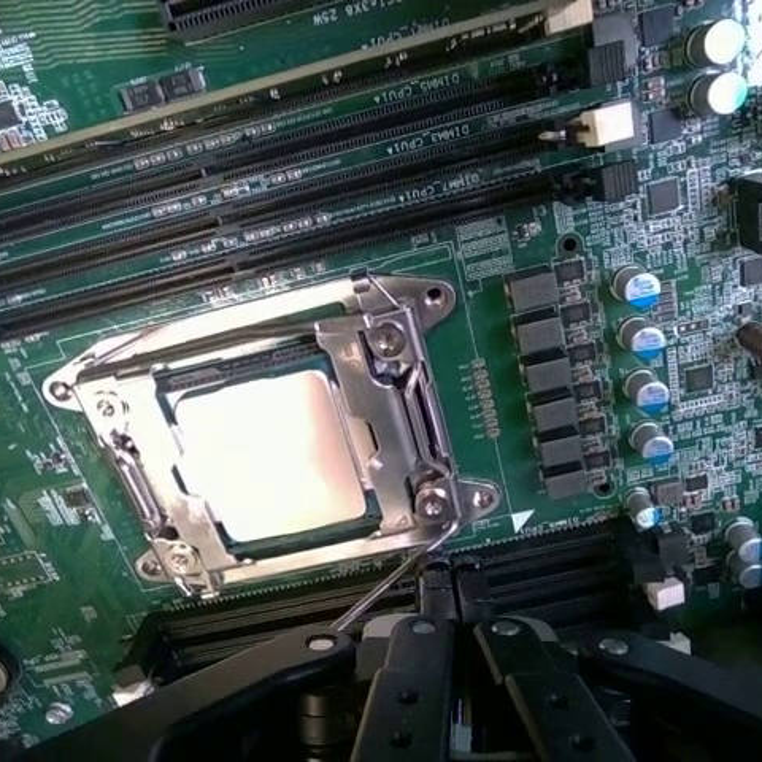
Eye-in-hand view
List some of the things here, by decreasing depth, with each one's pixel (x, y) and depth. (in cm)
- cylindrical capacitor: [638, 505], 16.2 cm
- cylindrical capacitor: [648, 438], 15.2 cm
- metal CPU socket: [300, 429], 14.9 cm
- cylindrical capacitor: [642, 386], 14.6 cm
- cylindrical capacitor: [637, 335], 14.0 cm
- cylindrical capacitor: [632, 284], 13.5 cm
- cylindrical capacitor: [711, 94], 12.0 cm
- cylindrical capacitor: [716, 43], 11.7 cm

